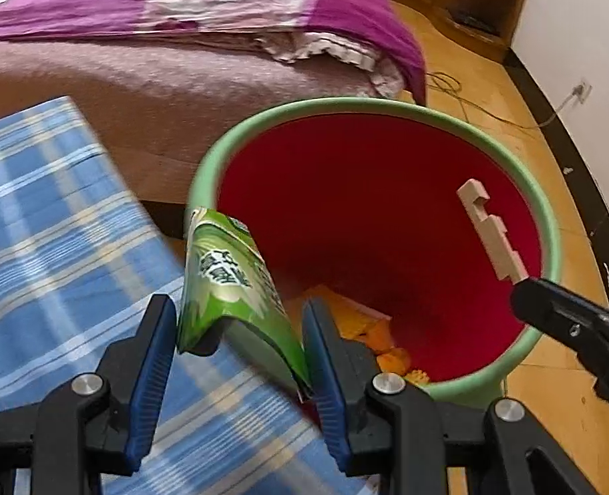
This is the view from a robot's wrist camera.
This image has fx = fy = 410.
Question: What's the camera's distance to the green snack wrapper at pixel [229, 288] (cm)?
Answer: 10.1 cm

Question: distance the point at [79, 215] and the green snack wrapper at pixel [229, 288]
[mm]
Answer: 197 mm

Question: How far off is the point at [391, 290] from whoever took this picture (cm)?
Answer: 45.6 cm

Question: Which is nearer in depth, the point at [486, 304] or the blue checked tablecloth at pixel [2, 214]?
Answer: The blue checked tablecloth at pixel [2, 214]

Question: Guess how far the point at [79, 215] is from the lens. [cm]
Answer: 24.5 cm

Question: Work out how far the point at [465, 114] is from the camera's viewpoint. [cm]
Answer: 152.2 cm

